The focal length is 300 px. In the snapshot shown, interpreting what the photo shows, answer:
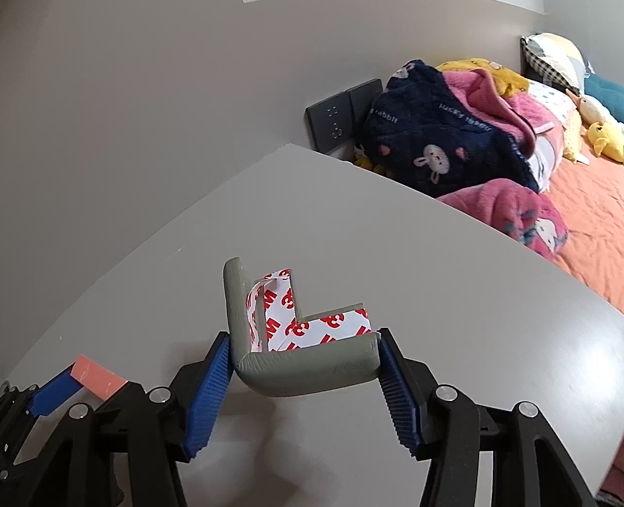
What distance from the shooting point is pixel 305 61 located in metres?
0.35

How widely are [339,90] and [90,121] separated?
35.9 centimetres

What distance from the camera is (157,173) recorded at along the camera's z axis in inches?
12.04

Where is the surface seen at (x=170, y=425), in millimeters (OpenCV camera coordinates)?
(-37, 45, 61)

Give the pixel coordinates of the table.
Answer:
[447, 286]

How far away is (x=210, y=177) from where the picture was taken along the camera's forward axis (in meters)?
0.36

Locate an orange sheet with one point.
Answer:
(615, 238)

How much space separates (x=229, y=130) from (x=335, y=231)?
0.20 m

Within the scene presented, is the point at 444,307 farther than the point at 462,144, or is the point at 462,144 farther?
the point at 462,144

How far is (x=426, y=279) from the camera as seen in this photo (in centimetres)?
21.4

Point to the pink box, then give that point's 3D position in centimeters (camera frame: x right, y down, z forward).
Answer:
[99,377], at (-13.2, 7.6, 13.6)

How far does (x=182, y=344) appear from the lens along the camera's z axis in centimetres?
22.1

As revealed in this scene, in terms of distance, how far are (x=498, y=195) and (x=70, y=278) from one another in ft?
1.73

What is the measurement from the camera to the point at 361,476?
0.436 feet

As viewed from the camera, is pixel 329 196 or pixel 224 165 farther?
pixel 224 165

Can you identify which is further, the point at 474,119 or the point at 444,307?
the point at 474,119

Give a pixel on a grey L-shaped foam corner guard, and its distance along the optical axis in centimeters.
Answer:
[307, 370], 9.6 centimeters

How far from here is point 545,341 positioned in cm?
15.3

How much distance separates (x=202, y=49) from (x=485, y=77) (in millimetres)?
396

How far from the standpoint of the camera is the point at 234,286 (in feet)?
0.40

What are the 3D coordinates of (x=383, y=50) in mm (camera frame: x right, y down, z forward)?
(130, -366, 427)
